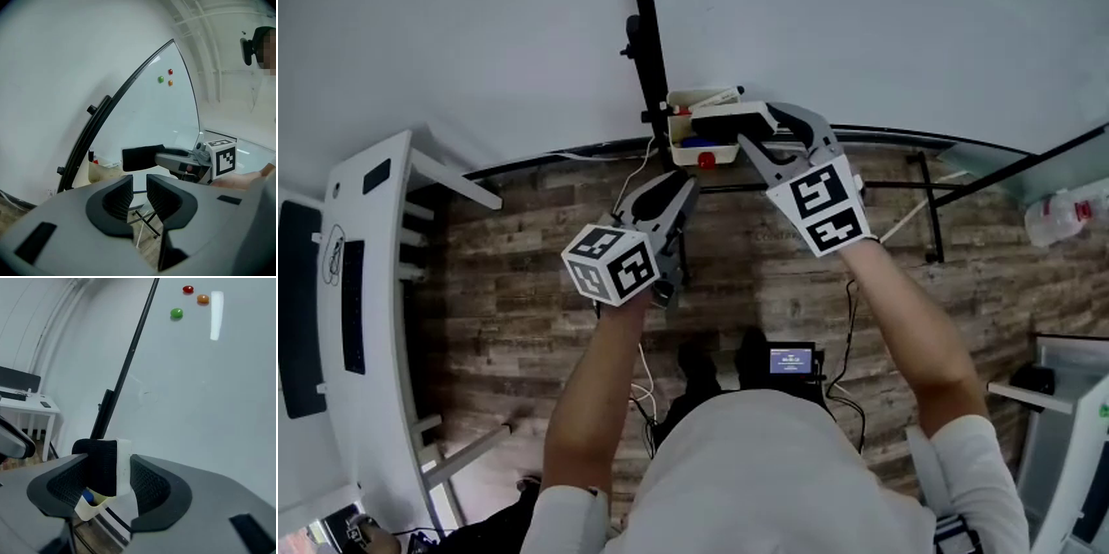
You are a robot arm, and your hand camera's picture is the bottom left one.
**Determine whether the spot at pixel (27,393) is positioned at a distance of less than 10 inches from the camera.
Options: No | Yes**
No

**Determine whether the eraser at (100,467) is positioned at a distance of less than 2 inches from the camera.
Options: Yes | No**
No

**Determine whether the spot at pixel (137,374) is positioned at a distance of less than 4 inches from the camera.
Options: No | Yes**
No

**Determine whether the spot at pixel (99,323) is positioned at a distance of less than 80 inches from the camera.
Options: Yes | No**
Yes

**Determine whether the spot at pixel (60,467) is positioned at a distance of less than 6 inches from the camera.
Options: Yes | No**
Yes

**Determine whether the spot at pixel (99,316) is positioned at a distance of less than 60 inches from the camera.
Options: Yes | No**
Yes

